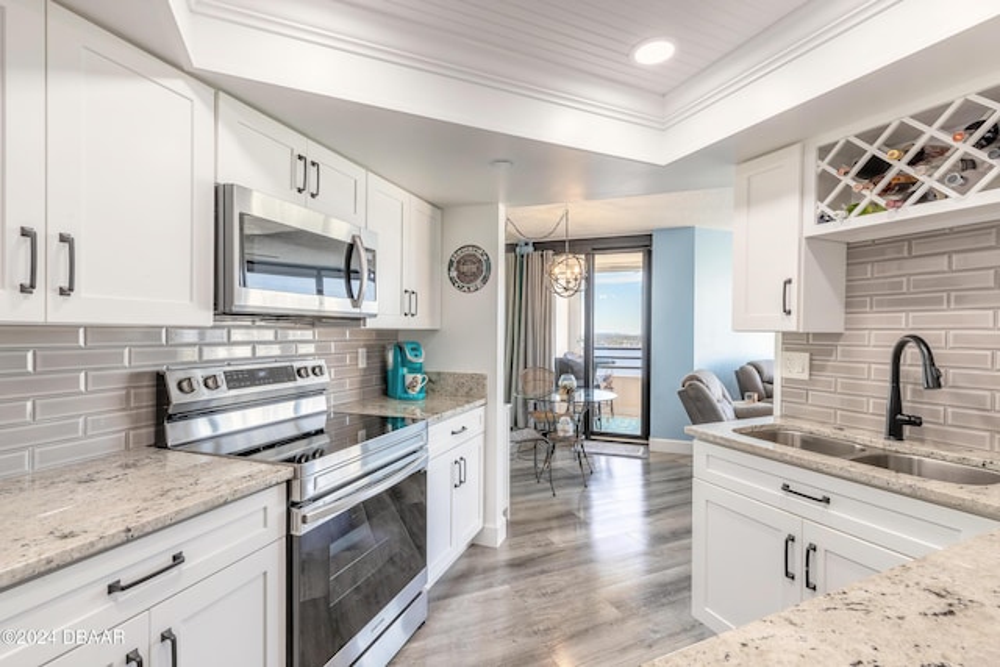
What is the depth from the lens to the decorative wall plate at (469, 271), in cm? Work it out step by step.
Edge pixels: (469, 243), (469, 293)
Physical span across the view: about 31.6 cm
Apparent span = 293 - 243 = 50 px
Focal length: about 480 px
Distance = focal length * physical span / apparent span = 480 * 31.6 / 50 = 303.4 cm
